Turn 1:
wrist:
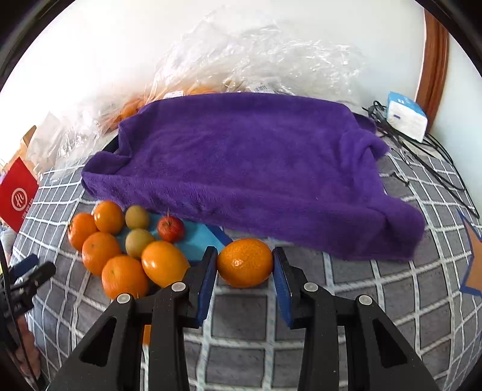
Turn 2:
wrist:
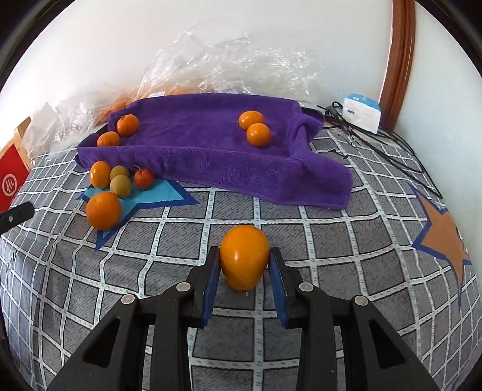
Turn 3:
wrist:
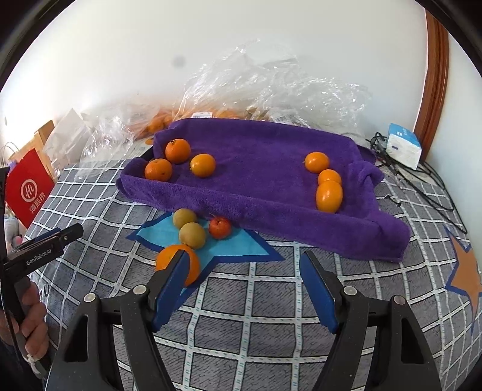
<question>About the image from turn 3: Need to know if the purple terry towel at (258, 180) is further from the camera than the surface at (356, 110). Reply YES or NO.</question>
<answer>NO</answer>
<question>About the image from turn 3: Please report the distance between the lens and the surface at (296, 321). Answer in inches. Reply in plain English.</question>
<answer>The camera's distance to the surface at (296, 321) comes out to 5.0in.</answer>
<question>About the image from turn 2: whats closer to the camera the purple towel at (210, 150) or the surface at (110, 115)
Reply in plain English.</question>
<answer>The purple towel at (210, 150) and the surface at (110, 115) differ in depth, and the closer of them is the purple towel at (210, 150).</answer>
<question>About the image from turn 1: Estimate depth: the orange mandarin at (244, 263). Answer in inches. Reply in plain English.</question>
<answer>The orange mandarin at (244, 263) lies at roughly 4.0in from the camera.</answer>
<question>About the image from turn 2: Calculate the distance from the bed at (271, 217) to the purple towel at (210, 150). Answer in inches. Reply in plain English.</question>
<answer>The real-world distance between the bed at (271, 217) and the purple towel at (210, 150) is approximately 3.3in.</answer>
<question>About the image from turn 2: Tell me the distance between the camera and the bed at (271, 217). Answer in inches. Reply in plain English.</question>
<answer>From where the picture was taken, the bed at (271, 217) is about 6.4in away.</answer>
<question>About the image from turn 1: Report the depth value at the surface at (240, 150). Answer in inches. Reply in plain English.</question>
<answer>The scene depth at the surface at (240, 150) is 8.1in.</answer>
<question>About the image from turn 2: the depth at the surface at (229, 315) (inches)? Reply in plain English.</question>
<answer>The surface at (229, 315) is at a depth of 4.2in.</answer>
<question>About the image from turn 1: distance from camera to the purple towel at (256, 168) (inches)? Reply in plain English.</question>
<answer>The camera's distance to the purple towel at (256, 168) comes out to 7.3in.</answer>
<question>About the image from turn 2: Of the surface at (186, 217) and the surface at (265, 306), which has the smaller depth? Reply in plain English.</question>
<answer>Of the surface at (186, 217) and the surface at (265, 306), nearest the camera position is the surface at (265, 306).</answer>
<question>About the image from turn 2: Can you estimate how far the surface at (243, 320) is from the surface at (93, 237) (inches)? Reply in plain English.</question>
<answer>The distance from the surface at (93, 237) to the surface at (243, 320) is 6.2in.</answer>
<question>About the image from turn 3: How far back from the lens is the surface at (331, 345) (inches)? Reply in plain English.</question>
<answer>The distance between the lens and the surface at (331, 345) is 4.2in.</answer>
